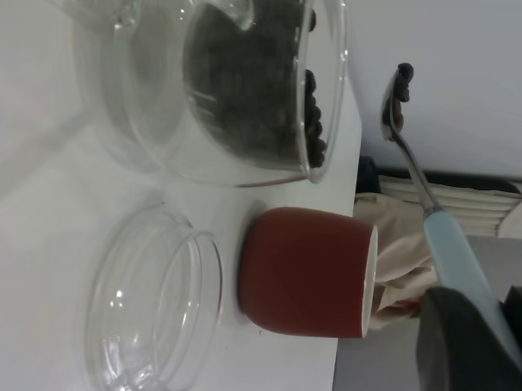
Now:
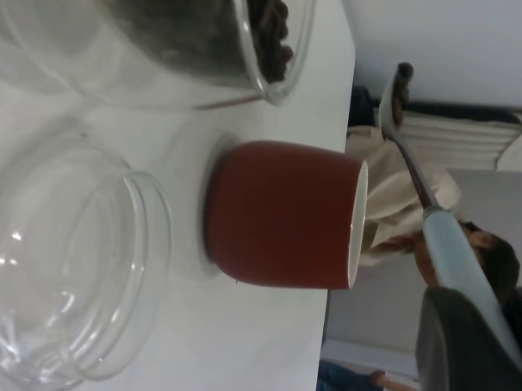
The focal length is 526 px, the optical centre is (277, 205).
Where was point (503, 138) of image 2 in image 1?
[503, 206]
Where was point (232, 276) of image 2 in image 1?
[261, 323]
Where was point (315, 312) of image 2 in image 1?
[326, 370]
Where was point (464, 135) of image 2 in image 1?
[466, 203]
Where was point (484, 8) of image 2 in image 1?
[479, 91]
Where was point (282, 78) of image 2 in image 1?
[320, 165]
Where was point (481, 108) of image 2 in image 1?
[481, 178]
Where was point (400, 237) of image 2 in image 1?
[406, 301]
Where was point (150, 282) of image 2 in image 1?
[198, 324]
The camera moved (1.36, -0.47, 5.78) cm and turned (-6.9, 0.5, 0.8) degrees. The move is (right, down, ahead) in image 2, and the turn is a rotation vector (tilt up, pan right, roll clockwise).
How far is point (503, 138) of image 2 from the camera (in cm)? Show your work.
Same point in image 1: (503, 206)
Lens distortion: small
Without the rotation = (503, 206) rotated by (6.9, -0.5, -0.8) degrees = (499, 139)
Disparity in x = 499 - 503 = -4 px, too small to triangulate
Depth by eye ≈ 132.7 cm
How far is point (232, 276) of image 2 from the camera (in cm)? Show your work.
Same point in image 1: (261, 323)
Lens distortion: small
Without the rotation = (261, 323) rotated by (6.9, -0.5, -0.8) degrees = (258, 258)
Disparity in x = 258 - 232 = 26 px
Pixels from centre = 258 - 277 = -19 px
Depth = (focal length · move right - pixels from centre · move ahead) / disparity = (526 · 1.36 - (-19) · 5.78) / 26 = (715.36 - (-109.82)) / 26 = 825.18 / 26 = 31.7 cm
